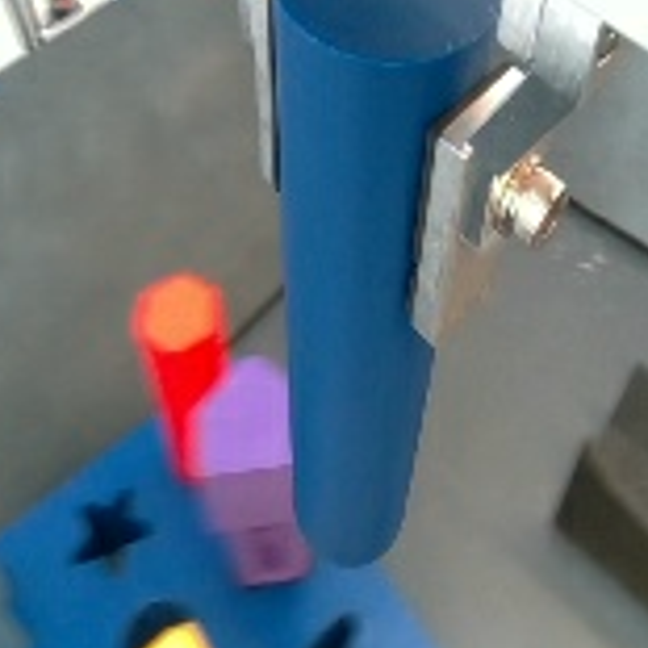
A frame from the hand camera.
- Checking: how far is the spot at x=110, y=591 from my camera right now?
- Roughly 36.9 centimetres
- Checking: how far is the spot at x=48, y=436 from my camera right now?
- Roughly 45.1 centimetres
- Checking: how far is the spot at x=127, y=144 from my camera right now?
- Roughly 48.1 centimetres
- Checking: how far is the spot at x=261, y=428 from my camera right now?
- Roughly 30.2 centimetres
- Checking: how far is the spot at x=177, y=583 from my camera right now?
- Roughly 37.2 centimetres
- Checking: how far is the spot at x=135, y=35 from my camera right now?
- Roughly 48.4 centimetres
